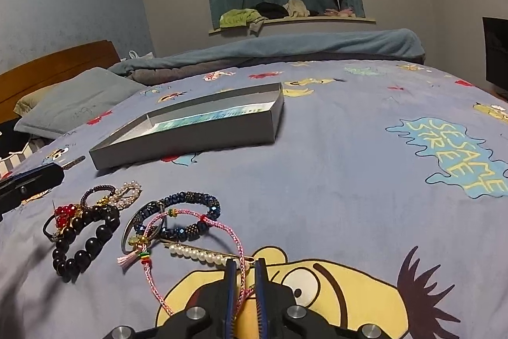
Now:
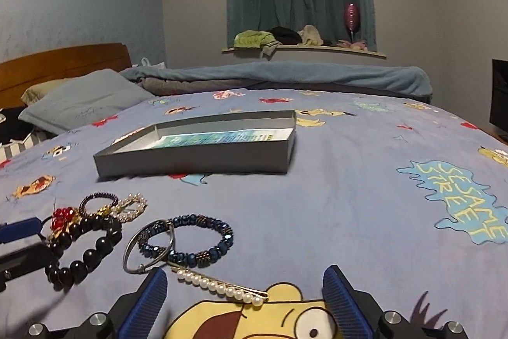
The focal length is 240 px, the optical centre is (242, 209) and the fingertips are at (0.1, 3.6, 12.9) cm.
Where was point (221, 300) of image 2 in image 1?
[211, 269]
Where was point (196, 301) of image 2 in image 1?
[188, 272]
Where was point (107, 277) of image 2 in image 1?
[109, 261]
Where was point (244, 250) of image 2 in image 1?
[232, 219]
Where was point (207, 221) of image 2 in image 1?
[195, 196]
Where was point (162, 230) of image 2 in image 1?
[155, 211]
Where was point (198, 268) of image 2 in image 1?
[189, 241]
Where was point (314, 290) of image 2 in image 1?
[298, 251]
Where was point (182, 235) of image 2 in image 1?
[173, 213]
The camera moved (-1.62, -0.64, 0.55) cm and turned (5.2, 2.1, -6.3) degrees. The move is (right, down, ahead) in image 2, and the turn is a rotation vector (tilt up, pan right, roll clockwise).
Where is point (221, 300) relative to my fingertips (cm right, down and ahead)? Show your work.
In image 1: (211, 269)
Lens distortion: small
With the camera's turn undone = (211, 269) rotated by (-5.2, -2.1, 6.3) degrees = (193, 289)
Parallax in x = 193 - 221 = -28 px
Pixels from centre = 193 - 242 = -49 px
Depth = (focal length * move right - pixels from centre * move ahead) / parallax = (240 * (-1.62) - (-49) * 0.55) / (-28) = (-388.8 - (-26.95)) / (-28) = -361.85 / (-28) = 12.9 cm
Right of the camera: about -1.2 cm
Down from the camera: about 5.2 cm
From the fingertips = (right, down, depth) - fingertips = (-1.2, 5.2, 12.9) - (0.1, 3.6, 12.9) = (-1.3, 1.6, 0.0) cm
Between the fingers? maybe
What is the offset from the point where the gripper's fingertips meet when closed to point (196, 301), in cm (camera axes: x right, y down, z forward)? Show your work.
In image 1: (188, 272)
Lens distortion: small
With the camera's turn undone = (188, 272) rotated by (-5.2, -2.1, 6.3) degrees = (169, 289)
Parallax in x = 169 - 196 = -27 px
Pixels from centre = 169 - 242 = -73 px
Depth = (focal length * move right - pixels from centre * move ahead) / parallax = (240 * (-1.62) - (-73) * 0.55) / (-27) = (-388.8 - (-40.15)) / (-27) = -348.65 / (-27) = 12.9 cm
Right of the camera: about -2.6 cm
Down from the camera: about 5.3 cm
From the fingertips = (right, down, depth) - fingertips = (-2.6, 5.3, 12.9) - (0.1, 3.6, 12.9) = (-2.7, 1.7, 0.0) cm
Between the fingers? maybe
